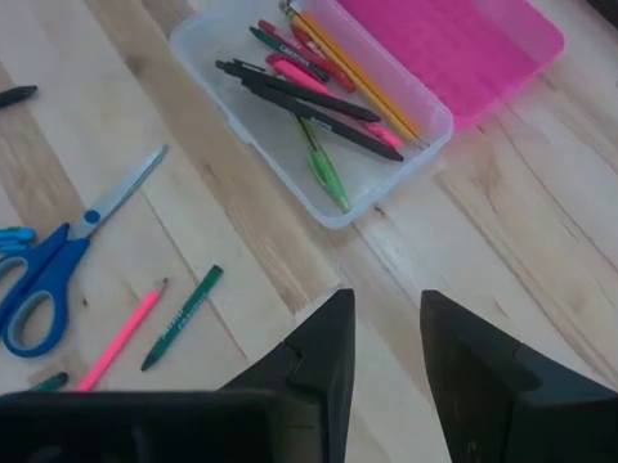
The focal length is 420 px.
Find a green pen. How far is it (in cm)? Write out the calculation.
Pixel: (195, 301)
Edges: (142, 371), (219, 268)
Size in the image = √((219 − 142)² + (371 − 268)²) = 129 px
Physical size ≈ 8.9 cm
Depth = focal length × physical size / size in the image = 420 × 8.9 / 129 = 29.0 cm
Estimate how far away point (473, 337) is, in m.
0.077
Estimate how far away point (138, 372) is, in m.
0.295
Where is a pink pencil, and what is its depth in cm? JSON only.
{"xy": [111, 353], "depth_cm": 29.5}
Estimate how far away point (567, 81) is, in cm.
37.9
